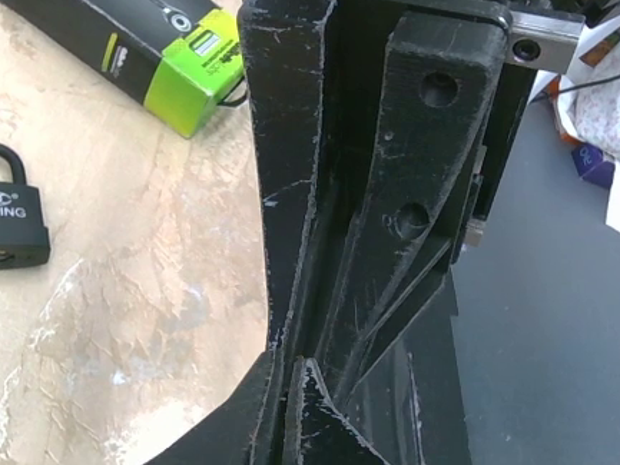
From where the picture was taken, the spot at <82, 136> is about 419 millimetres away.
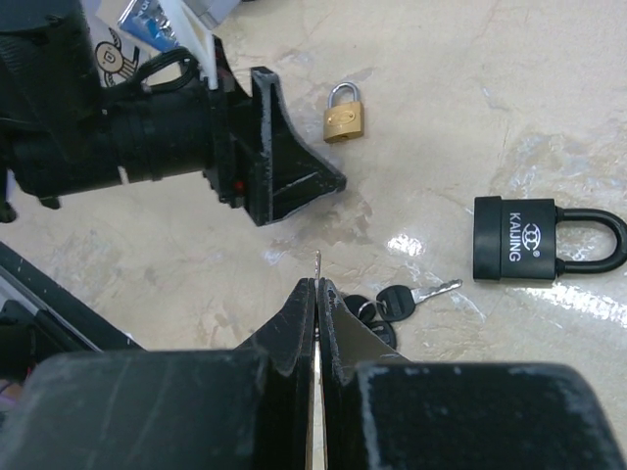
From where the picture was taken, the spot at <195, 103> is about 243 millimetres away.
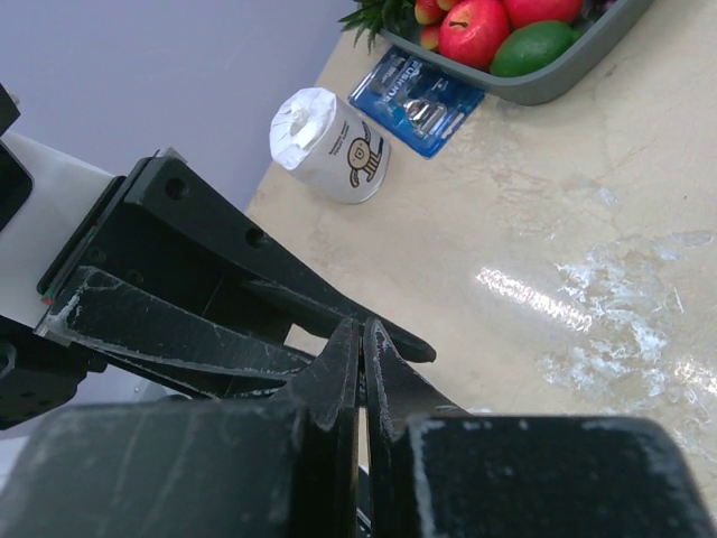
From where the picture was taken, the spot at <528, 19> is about 436 millimetres away.
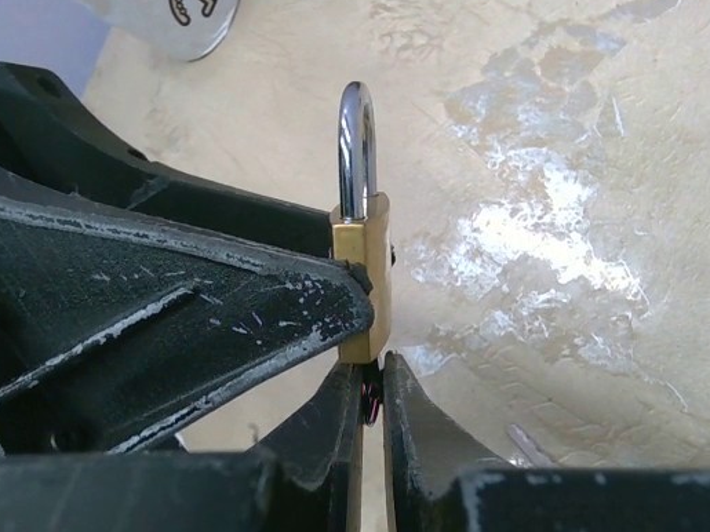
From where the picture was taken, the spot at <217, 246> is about 107 millimetres away.
